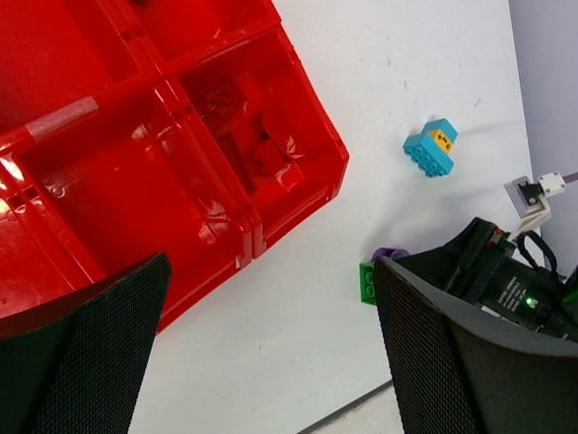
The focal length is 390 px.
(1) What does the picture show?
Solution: A gripper's two dark fingers are over a white surface with a red divided bin, some toy bricks and part of a black robotic device.
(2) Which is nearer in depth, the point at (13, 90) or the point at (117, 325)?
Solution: The point at (117, 325).
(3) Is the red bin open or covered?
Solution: Open on top.
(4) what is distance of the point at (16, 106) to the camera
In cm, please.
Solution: Around 29.8 centimeters.
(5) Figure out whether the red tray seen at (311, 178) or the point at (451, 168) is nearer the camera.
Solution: The red tray seen at (311, 178).
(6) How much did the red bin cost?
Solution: Can't tell from the photo.
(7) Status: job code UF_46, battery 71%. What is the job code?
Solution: The job code is UF_46.
